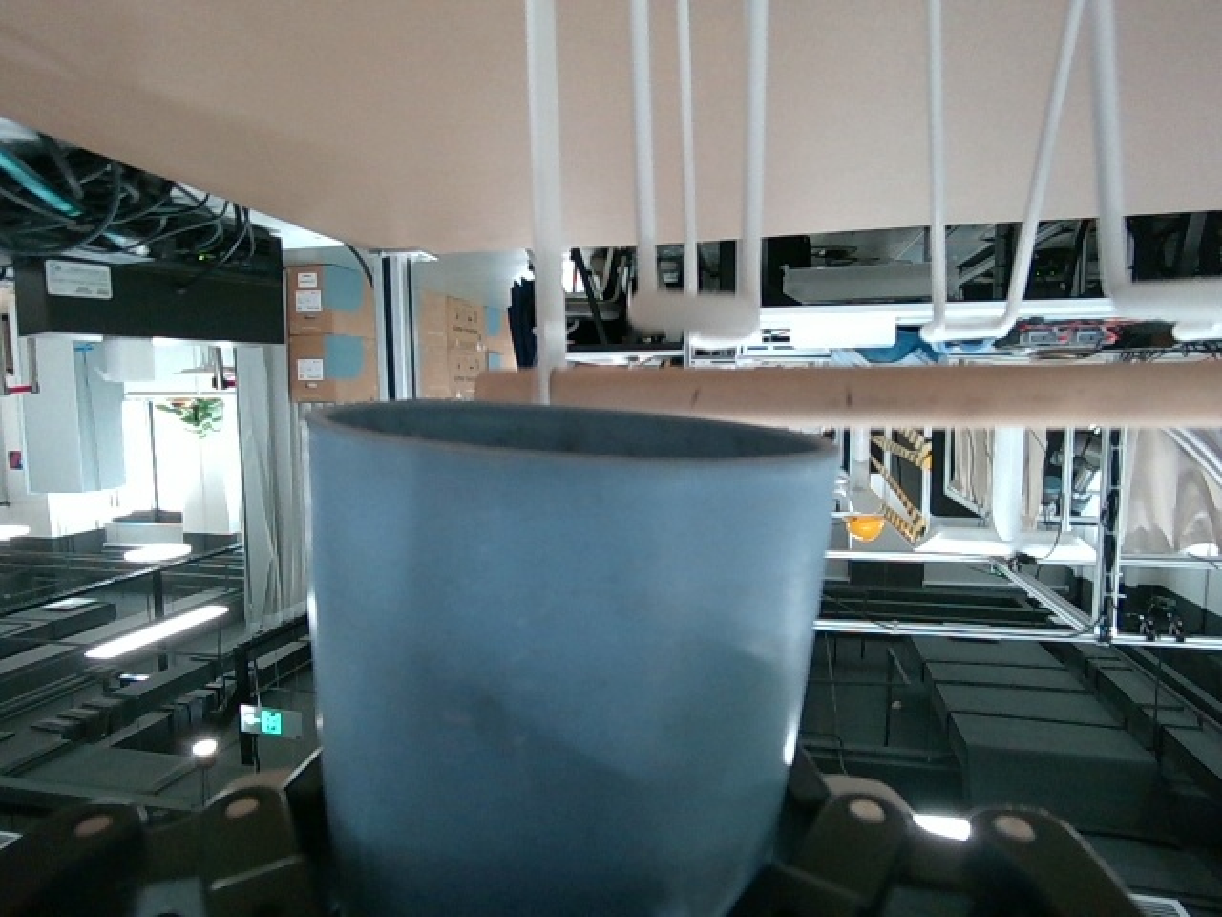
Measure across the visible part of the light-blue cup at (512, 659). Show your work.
Real span ≈ 6.6 cm
Edges: (314, 659), (808, 659)
Span in the image = 808 − 314 = 494 px
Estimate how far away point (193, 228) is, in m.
0.683
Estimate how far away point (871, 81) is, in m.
0.410
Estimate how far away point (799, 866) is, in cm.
9.1
